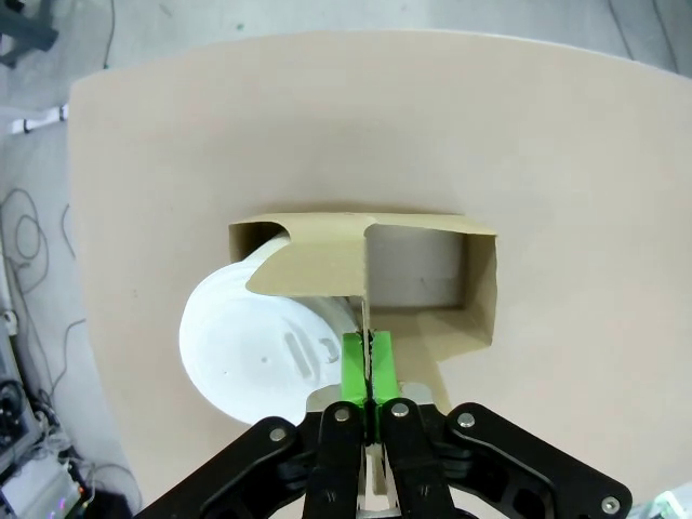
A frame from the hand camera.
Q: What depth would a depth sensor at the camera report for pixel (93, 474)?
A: 145.7 cm
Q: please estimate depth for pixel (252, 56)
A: 31.2 cm
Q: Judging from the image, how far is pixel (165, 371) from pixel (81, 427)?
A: 160.1 cm
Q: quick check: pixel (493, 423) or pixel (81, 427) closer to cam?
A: Pixel (493, 423)
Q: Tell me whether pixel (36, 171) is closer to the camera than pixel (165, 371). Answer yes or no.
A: No
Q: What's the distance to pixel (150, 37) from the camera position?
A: 114.9 cm
